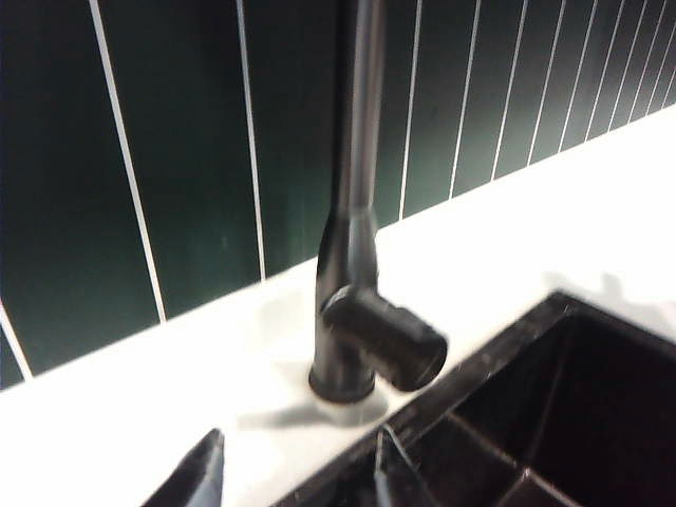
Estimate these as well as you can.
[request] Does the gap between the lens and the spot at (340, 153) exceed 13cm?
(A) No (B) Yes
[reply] (B) Yes
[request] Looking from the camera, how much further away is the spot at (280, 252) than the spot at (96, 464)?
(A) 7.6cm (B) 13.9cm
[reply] (A) 7.6cm
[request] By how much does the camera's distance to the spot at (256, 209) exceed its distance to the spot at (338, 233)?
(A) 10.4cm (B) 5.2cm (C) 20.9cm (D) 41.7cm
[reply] (B) 5.2cm
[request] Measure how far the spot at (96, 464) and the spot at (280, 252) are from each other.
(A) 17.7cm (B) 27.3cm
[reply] (A) 17.7cm
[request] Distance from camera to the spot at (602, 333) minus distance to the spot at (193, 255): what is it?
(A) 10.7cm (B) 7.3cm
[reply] (A) 10.7cm
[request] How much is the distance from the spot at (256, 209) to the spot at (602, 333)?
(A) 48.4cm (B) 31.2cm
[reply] (B) 31.2cm
